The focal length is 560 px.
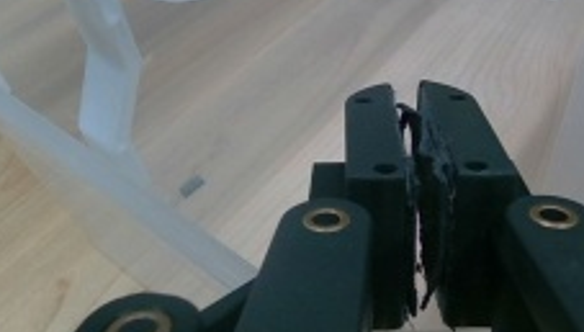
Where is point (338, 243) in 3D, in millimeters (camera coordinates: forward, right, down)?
(72, 6, 10)

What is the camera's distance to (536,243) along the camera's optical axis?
0.219 feet

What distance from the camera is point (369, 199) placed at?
84 millimetres

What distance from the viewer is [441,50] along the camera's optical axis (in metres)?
0.270

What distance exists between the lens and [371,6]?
0.983 feet

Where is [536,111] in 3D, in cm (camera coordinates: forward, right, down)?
(23.6, 10.9, -2.4)

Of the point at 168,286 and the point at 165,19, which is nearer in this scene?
the point at 168,286

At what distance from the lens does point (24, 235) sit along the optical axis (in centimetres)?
23.8

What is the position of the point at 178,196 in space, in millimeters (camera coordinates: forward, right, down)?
(237, -45, 12)

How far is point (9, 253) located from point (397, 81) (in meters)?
0.177

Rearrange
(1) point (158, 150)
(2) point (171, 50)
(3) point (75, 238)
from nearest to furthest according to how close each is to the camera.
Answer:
(3) point (75, 238) → (1) point (158, 150) → (2) point (171, 50)

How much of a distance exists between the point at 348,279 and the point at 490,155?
0.112 feet

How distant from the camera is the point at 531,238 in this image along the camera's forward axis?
0.223 ft

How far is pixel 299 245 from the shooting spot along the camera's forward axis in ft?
0.236

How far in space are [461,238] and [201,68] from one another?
0.224 metres

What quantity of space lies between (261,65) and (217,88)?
25 millimetres

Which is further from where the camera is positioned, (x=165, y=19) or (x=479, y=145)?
(x=165, y=19)

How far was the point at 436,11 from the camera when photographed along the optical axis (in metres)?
0.290

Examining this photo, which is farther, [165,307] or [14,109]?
[14,109]

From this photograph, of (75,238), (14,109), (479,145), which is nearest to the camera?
(479,145)

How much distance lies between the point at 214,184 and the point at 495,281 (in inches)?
6.60

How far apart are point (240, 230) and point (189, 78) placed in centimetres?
9.7

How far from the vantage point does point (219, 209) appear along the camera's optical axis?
9.04 inches
